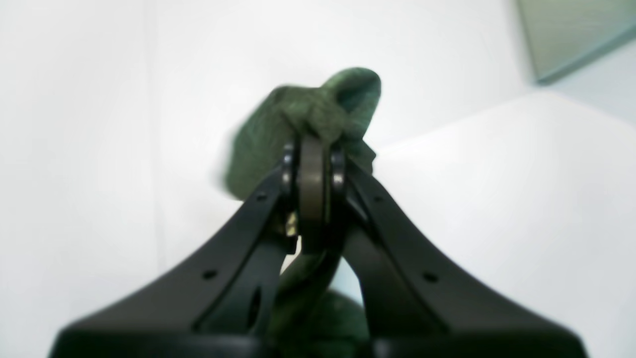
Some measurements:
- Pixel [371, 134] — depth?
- around 0.231 m
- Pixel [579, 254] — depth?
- around 0.226 m
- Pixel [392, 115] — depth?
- around 0.233 m
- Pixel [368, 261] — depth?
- around 0.077 m
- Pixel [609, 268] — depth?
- around 0.225 m
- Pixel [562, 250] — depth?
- around 0.226 m
